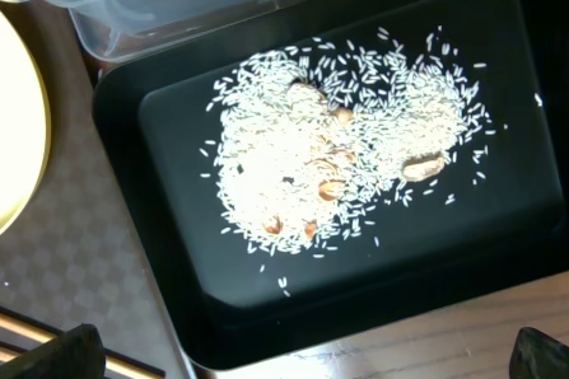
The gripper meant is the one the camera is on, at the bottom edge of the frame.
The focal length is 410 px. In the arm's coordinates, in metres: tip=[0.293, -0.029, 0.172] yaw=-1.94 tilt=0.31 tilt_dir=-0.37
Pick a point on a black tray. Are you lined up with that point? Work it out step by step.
Black tray: pixel (532, 224)
Going straight down, the gripper lands at: (302, 232)
Gap right in the image ≈ 0.153 m
Gap up in the image ≈ 0.007 m
Image right, in the arm's axes = (cos(yaw), sin(yaw)) = (cos(-1.94), sin(-1.94)) = (-0.361, -0.933)
Image up, in the arm's axes = (-sin(yaw), cos(yaw)) = (0.933, -0.361)
Move = gap right × image right + gap up × image up = 0.153 × (-0.361, -0.933) + 0.007 × (0.933, -0.361) = (-0.049, -0.145) m
Target = tip + move = (0.293, -0.029) + (-0.049, -0.145) = (0.244, -0.174) m
Length of the move = √((-0.049)² + (-0.145)²) = 0.153 m
Lined up (within 0.02 m)? 0.153 ≥ 0.02, so no
